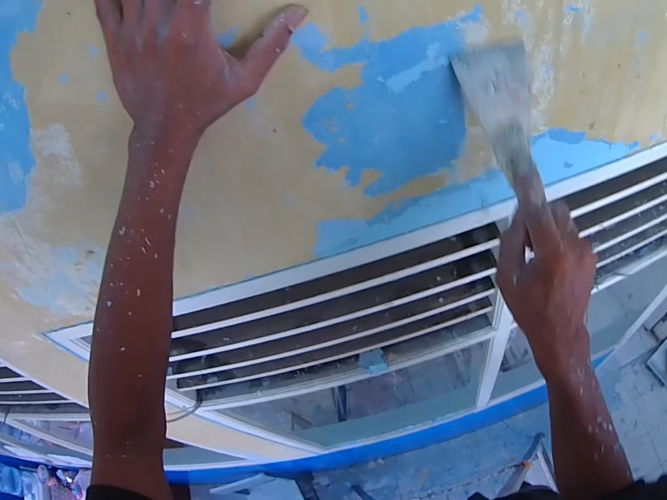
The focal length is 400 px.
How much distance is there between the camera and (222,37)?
0.249 meters

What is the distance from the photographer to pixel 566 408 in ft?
1.009

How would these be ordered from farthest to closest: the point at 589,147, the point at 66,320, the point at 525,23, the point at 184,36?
1. the point at 66,320
2. the point at 589,147
3. the point at 525,23
4. the point at 184,36

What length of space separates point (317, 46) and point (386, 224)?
230 mm

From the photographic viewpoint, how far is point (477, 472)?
2.611 m

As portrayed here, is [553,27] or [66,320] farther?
[66,320]

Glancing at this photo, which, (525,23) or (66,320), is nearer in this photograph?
(525,23)

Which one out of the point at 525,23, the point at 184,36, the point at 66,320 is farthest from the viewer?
the point at 66,320

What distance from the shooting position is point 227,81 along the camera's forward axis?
248mm

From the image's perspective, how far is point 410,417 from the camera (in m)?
1.745

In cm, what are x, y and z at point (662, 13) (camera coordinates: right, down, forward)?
(34.0, -23.8, 25.6)

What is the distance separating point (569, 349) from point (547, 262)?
0.091 m

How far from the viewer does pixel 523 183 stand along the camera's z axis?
0.964 ft

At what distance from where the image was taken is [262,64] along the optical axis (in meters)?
0.250

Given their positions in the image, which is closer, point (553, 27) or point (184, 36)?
point (184, 36)

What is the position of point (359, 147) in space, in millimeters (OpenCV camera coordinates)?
(24, -93, 358)

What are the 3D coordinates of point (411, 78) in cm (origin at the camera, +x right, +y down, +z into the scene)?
(6.2, -14.0, 30.3)

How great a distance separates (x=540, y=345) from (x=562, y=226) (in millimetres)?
106

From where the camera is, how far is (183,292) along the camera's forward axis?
1.646 ft

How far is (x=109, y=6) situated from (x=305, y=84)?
0.546 ft

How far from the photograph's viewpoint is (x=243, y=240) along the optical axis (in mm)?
434

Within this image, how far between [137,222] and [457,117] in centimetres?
29.0

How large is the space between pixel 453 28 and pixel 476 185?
20.0 cm
